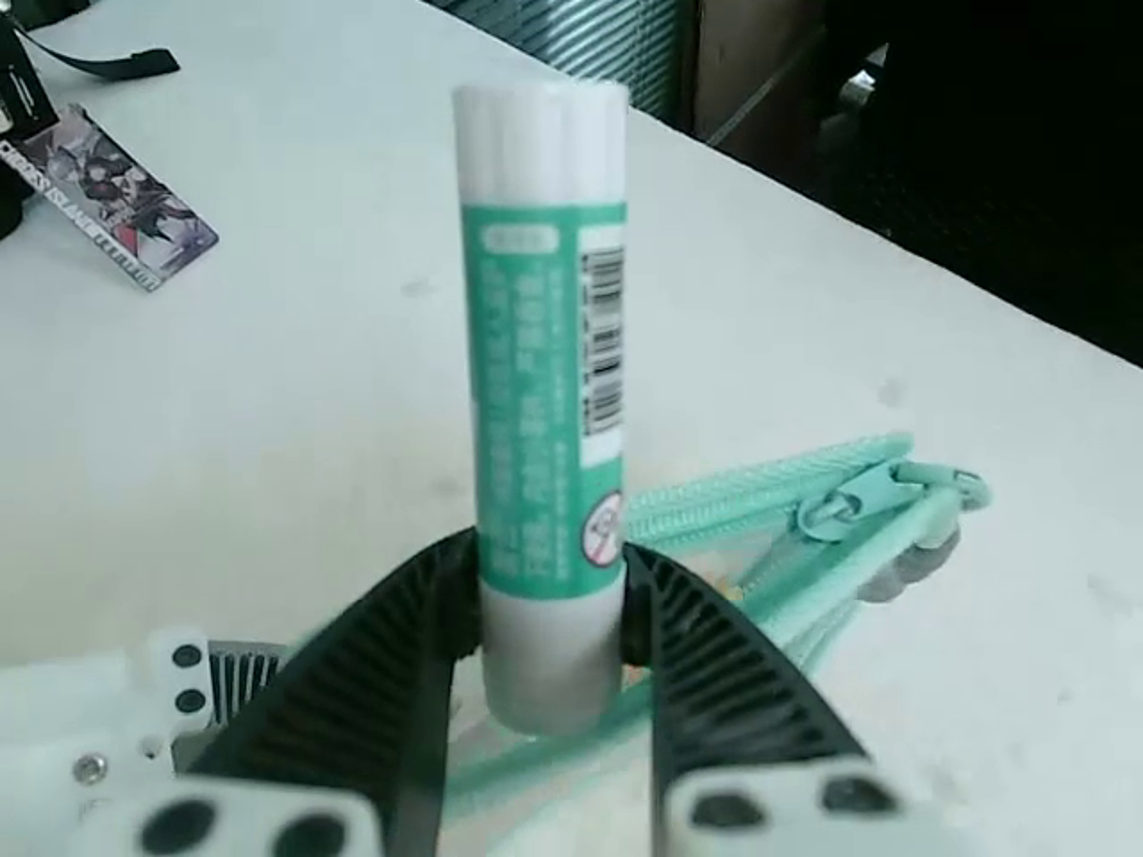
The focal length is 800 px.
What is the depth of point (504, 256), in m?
0.10
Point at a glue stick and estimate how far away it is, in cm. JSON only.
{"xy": [542, 150], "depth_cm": 9.8}
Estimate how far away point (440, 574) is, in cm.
11.9
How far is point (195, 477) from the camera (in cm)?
36.6
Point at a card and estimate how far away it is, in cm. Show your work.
Location: (116, 204)
Edges: (76, 226), (137, 161)
Size in the image = √((137 - 76)² + (226 - 161)²) = 89 px
Physical size ≈ 5.0 cm
Depth = focal length × physical size / size in the image = 800 × 5.0 / 89 = 44.9 cm
